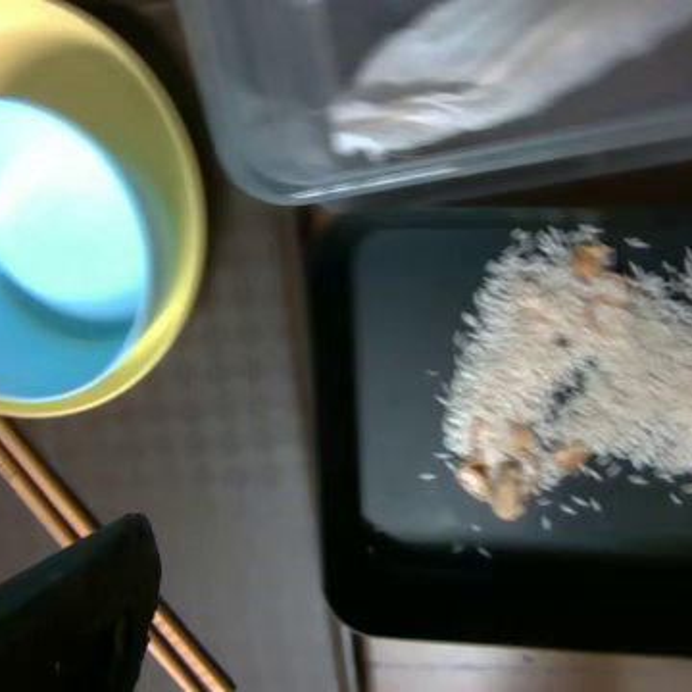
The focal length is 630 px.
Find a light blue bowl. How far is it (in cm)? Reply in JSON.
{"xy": [10, 239], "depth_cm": 29.2}
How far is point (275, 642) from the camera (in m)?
0.33
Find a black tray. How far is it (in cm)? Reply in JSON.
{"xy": [591, 585], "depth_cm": 29.9}
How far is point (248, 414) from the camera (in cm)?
30.2
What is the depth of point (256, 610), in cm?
32.5
